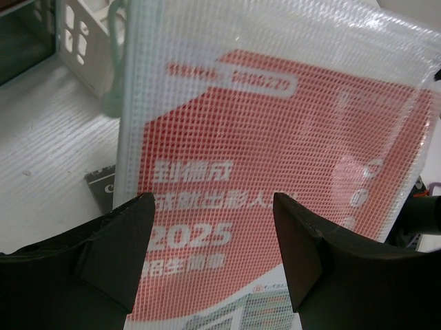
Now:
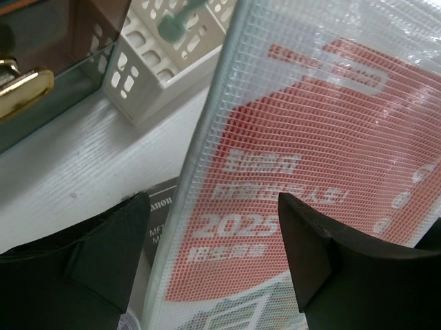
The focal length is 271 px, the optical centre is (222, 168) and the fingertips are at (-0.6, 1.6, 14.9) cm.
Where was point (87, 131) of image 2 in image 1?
[42, 103]
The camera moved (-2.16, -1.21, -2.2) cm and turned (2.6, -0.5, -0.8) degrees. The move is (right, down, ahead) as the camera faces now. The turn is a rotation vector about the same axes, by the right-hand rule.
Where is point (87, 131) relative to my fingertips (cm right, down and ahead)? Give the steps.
Same point in image 1: (42, 103)
Lens distortion: small
Without the rotation = (42, 103) rotated by (-2.6, 0.5, 0.8) degrees = (48, 114)
Parallax in x = 48 − 87 = -39 px
Pixels from centre = 48 − 222 = -174 px
Depth = (focal length × move right − pixels from centre × move ahead) ÷ parallax = (271 × (-2.16) − (-174) × (-2.2)) ÷ (-39) = (-585.36 − 382.8) ÷ (-39) = -968.16 ÷ (-39) = 24.8 cm
Right of the camera = (x − centre x) × depth ÷ focal length = (87 − 222) × 24.8 ÷ 271 = -12.4 cm
Down from the camera = (y − centre y) × depth ÷ focal length = (131 − 168) × 24.8 ÷ 271 = -3.4 cm
From the fingertips = (right, down, depth) − fingertips = (-12.4, -3.4, 24.8) − (-0.6, 1.6, 14.9) = (-11.8, -5.0, 9.9) cm
Would the fingertips close on that exact spot? no
